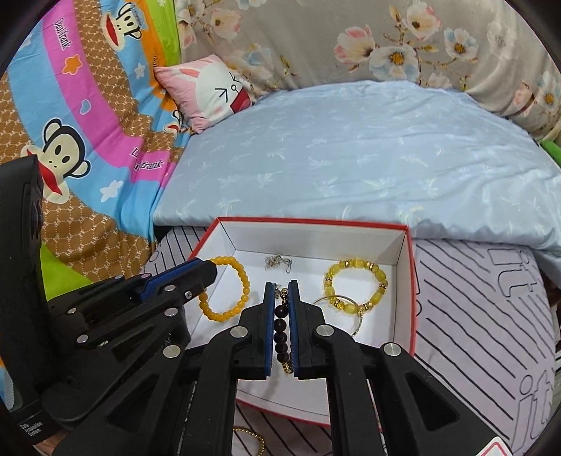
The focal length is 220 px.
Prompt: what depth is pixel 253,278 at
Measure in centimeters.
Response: Depth: 27.3 centimeters.

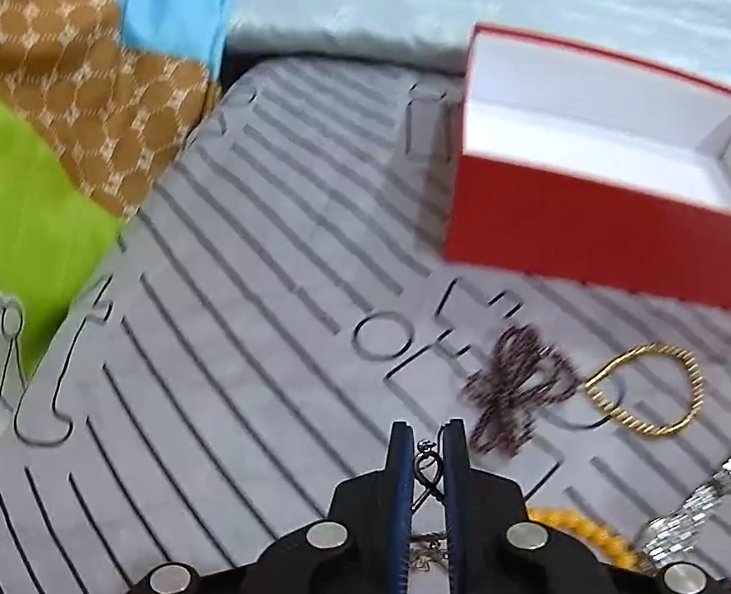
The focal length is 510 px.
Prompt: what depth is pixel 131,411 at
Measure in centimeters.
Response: Depth: 19.6 centimeters.

